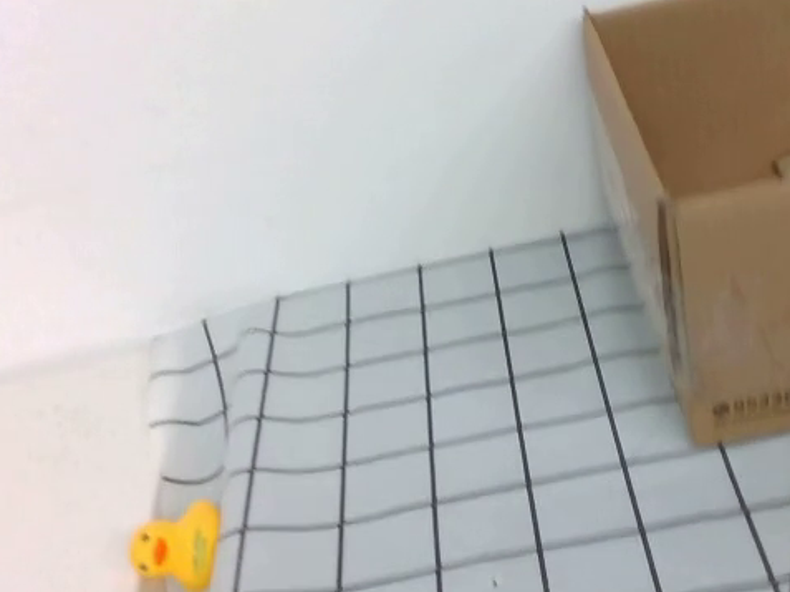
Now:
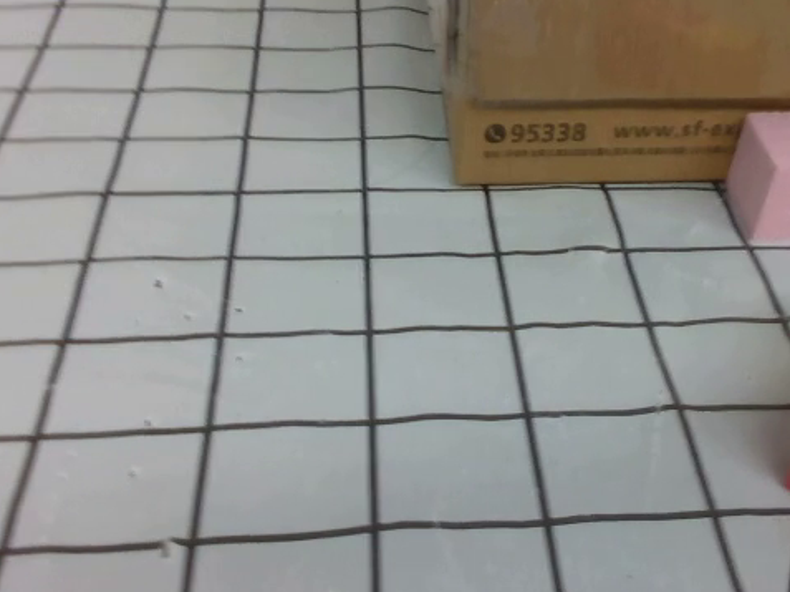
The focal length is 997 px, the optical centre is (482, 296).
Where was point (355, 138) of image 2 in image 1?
[603, 413]
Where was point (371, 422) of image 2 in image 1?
out of view
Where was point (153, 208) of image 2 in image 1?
[470, 510]
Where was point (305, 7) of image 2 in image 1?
[531, 282]
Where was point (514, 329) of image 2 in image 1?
[775, 582]
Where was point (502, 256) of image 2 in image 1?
[750, 513]
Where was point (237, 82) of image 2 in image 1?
[498, 371]
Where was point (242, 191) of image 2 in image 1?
[531, 482]
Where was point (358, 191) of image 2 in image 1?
[619, 466]
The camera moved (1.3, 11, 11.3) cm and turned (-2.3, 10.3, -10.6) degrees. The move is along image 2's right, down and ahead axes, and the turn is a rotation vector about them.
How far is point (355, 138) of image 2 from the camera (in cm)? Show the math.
Same point in image 1: (603, 413)
Lens distortion: small
Without the rotation = (603, 413) rotated by (2.3, -10.3, 10.6) degrees = (404, 376)
Disparity in y = 376 - 138 = 238 px
Pixels from centre = 376 - 296 = 80 px
Depth = (focal length * move down - pixels from centre * move ahead) / disparity = (997 * 11 - 80 * 11.3) / 238 = (10967 - 904) / 238 = 10063 / 238 = 42.3 cm
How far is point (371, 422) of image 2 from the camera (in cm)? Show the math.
Same point in image 1: out of view, so can't triangulate
Depth ≈ 31.0 cm
